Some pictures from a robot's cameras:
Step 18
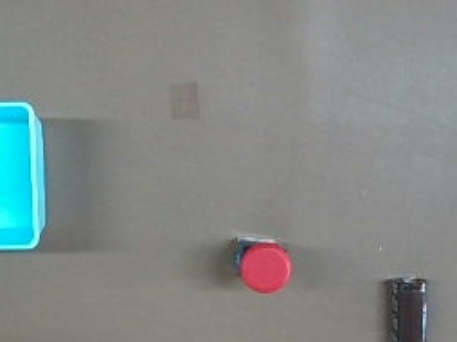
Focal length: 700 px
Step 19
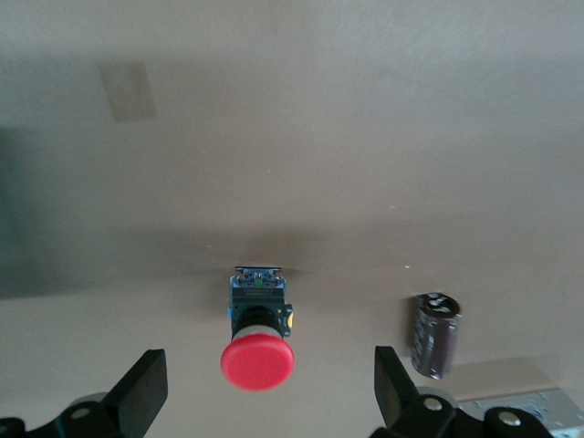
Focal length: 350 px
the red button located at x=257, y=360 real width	39 millimetres.
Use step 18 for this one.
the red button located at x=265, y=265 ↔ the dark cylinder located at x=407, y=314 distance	148 millimetres.
